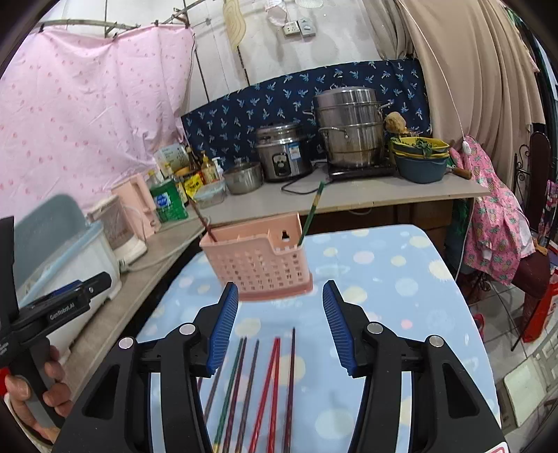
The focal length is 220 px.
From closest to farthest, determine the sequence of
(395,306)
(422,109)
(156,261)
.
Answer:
(395,306), (156,261), (422,109)

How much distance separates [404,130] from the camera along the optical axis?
2.508ft

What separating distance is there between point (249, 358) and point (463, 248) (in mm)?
928

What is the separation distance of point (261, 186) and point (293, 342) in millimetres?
814

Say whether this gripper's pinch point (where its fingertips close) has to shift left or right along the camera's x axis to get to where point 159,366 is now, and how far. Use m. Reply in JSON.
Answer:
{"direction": "left", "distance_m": 0.047}

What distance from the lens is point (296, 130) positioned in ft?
2.925

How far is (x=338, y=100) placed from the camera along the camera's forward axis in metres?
0.660

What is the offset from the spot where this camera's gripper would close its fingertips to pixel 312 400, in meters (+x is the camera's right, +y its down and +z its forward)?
(0.042, 0.188, 0.097)

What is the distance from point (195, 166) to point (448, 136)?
139.3 cm

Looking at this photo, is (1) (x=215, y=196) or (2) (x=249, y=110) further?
(2) (x=249, y=110)

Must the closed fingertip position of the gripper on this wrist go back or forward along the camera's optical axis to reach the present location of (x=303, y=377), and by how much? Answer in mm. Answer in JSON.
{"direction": "forward", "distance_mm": 133}

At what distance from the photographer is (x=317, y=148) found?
1.143 metres

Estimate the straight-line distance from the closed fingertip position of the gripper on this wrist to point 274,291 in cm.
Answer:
29.8

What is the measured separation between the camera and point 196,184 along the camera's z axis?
1.053m

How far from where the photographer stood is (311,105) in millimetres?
987

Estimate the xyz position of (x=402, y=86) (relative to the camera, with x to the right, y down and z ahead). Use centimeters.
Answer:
(62.0, -75.2, 77.4)

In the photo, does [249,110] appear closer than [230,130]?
Yes

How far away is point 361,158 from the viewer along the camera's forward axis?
2.508 feet

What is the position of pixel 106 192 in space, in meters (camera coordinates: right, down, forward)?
(-0.716, -0.171, 0.662)

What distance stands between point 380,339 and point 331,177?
2.684 feet

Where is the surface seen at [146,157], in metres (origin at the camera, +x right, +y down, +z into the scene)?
(-0.714, -0.410, 0.941)

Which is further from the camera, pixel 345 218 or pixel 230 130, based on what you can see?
pixel 230 130

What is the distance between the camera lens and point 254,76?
1032 mm

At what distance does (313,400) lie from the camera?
22.5 centimetres

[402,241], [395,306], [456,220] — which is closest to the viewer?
[395,306]

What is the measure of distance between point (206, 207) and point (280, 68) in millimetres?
906

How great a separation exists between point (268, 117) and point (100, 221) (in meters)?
0.977
